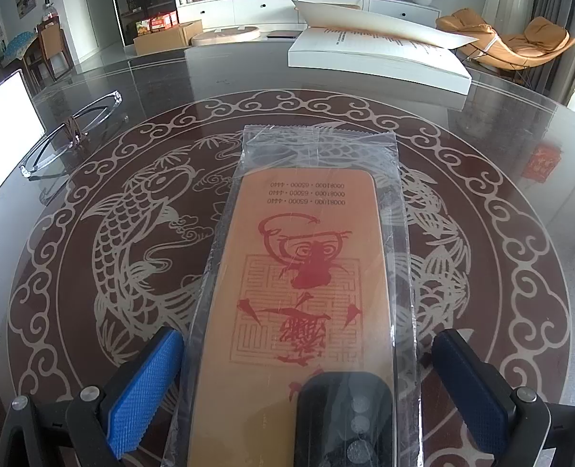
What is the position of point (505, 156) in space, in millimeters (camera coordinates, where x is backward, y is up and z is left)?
(-184, 65, -174)

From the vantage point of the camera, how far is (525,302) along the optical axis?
0.362 feet

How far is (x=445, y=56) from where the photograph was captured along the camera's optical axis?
0.271 metres

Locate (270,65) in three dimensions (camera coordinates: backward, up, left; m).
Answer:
(-0.295, 0.190, 0.022)

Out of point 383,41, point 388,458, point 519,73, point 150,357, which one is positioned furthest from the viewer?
point 519,73

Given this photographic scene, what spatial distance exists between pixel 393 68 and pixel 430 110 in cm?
8.3

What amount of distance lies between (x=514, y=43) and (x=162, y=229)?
6.969ft

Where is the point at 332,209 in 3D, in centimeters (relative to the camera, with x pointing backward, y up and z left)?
(-11.7, 1.0, -1.8)

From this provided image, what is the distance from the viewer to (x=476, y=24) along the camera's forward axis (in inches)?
46.87

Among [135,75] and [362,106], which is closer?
[362,106]

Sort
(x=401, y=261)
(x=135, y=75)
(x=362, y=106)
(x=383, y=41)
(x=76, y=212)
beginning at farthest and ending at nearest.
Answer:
1. (x=135, y=75)
2. (x=383, y=41)
3. (x=362, y=106)
4. (x=76, y=212)
5. (x=401, y=261)

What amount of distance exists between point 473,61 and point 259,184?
201.5cm

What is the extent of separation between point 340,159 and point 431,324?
0.088 m

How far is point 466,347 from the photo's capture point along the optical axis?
0.267 feet

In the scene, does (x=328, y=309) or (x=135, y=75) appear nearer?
(x=328, y=309)

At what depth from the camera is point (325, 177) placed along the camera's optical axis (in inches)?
5.08

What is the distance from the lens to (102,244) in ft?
0.477

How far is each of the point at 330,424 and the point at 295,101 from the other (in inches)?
9.09

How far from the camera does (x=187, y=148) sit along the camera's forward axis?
19.5 cm

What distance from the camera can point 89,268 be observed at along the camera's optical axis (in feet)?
0.446

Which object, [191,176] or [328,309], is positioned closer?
[328,309]

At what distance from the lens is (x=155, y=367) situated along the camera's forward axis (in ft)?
0.268

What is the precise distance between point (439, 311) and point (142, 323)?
0.133 metres
